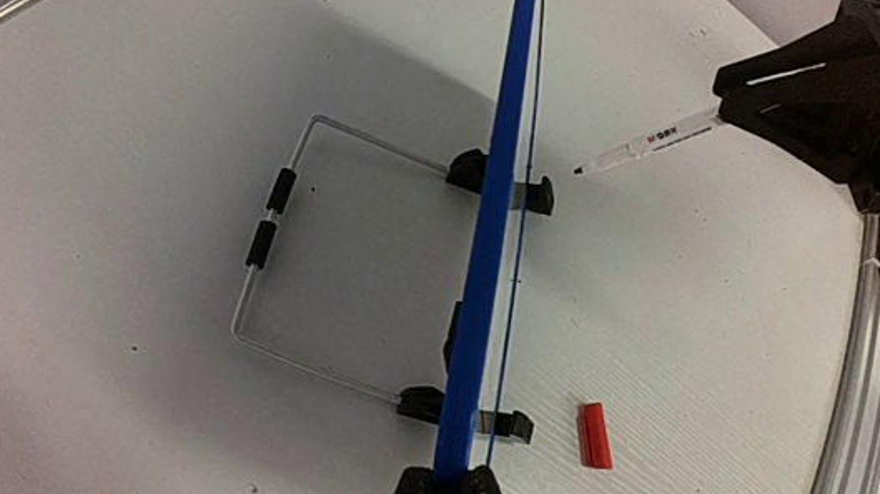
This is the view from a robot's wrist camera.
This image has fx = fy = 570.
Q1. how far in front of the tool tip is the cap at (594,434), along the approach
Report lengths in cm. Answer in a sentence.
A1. The along-axis distance from the fingertips to the cap at (594,434) works out to 15.9 cm.

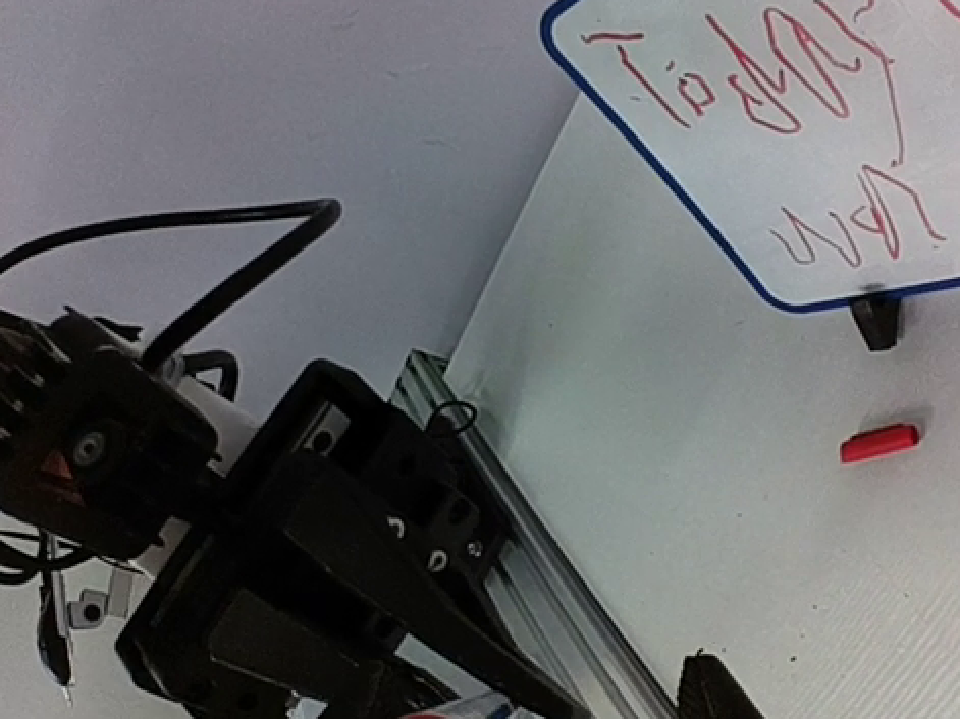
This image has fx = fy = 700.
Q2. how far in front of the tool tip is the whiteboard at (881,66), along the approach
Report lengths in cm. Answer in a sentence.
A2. The along-axis distance from the fingertips to the whiteboard at (881,66) works out to 19.1 cm.

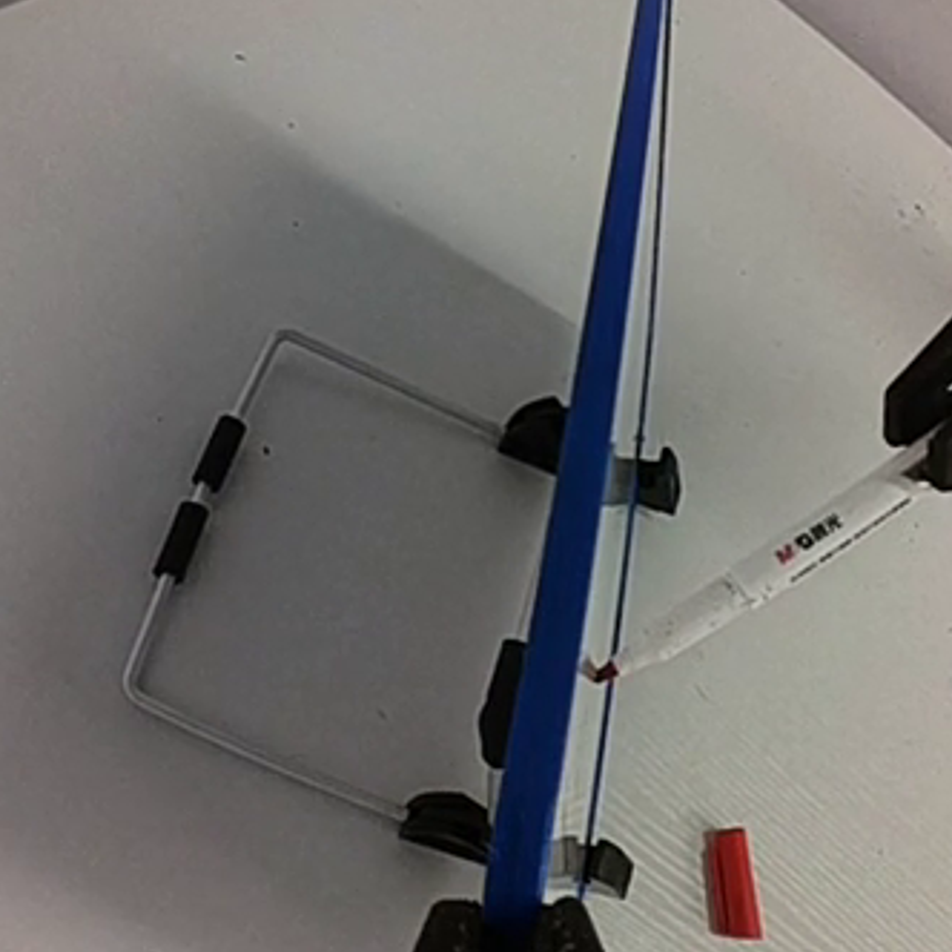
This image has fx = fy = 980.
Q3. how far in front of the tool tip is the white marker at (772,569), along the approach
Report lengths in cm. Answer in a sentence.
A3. The along-axis distance from the fingertips to the white marker at (772,569) works out to 9.8 cm.

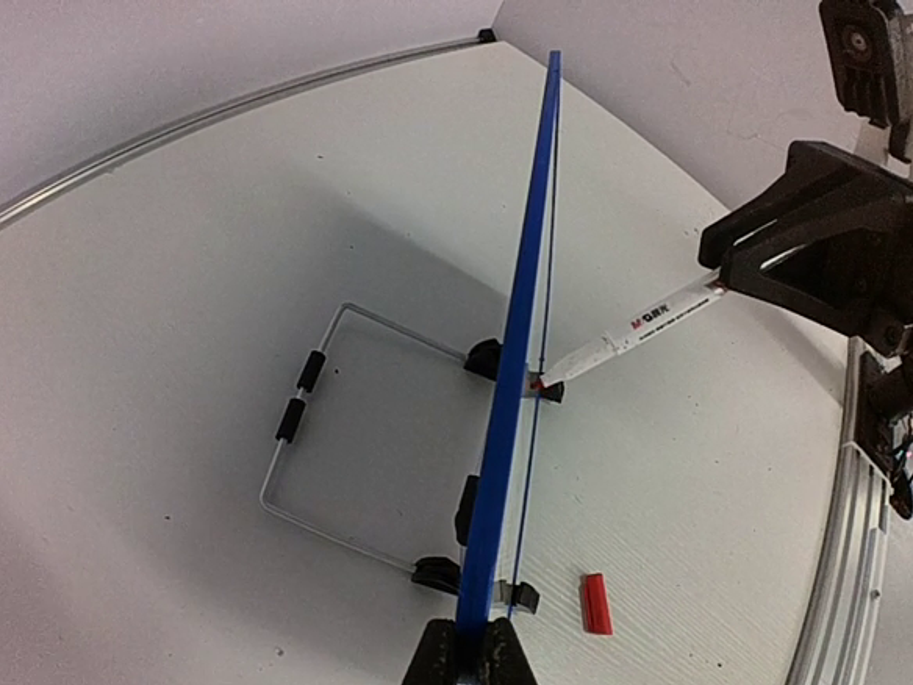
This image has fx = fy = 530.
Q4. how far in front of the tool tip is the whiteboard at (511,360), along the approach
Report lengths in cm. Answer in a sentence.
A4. The along-axis distance from the fingertips to the whiteboard at (511,360) works out to 4.5 cm.

